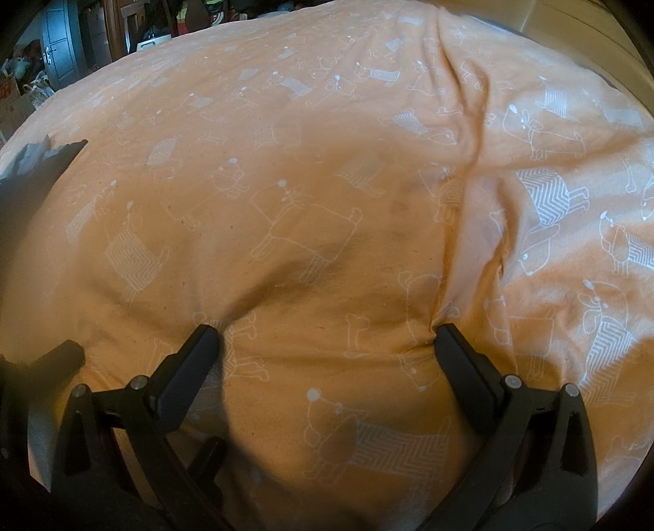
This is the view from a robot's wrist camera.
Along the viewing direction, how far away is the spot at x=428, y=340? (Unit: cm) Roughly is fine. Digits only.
10
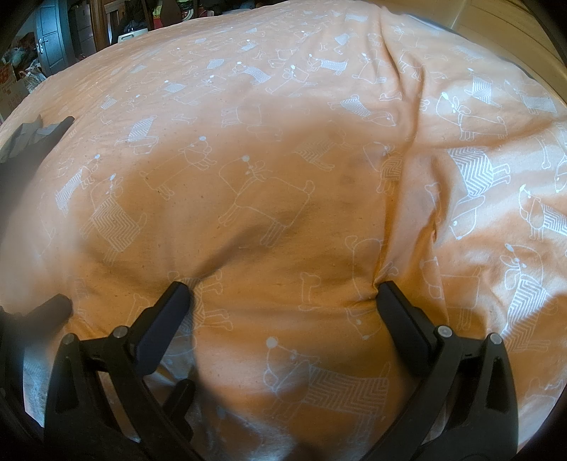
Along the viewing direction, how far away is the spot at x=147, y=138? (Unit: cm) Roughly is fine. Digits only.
18
